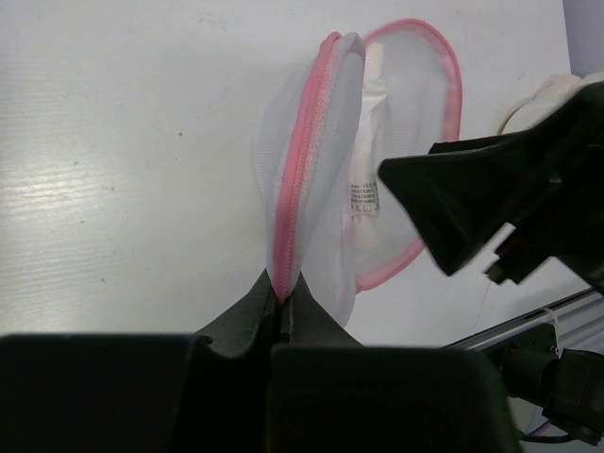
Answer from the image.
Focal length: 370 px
Under 600 millimeters from the camera, the spot at x=243, y=143?
yes
What's the length of the vector from the spot at x=191, y=156 to the spot at x=526, y=28? [millimetres]
516 millimeters
Guess how far the spot at x=191, y=156 is from the lens. [millimetres]
336 millimeters
Taking the spot at x=122, y=211 as the closer one, how much farther is the spot at x=526, y=28? [millimetres]
214 millimeters
Taking depth into account, what's the distance between the spot at x=122, y=211 and the spot at x=187, y=274? [millimetres]
77 millimeters
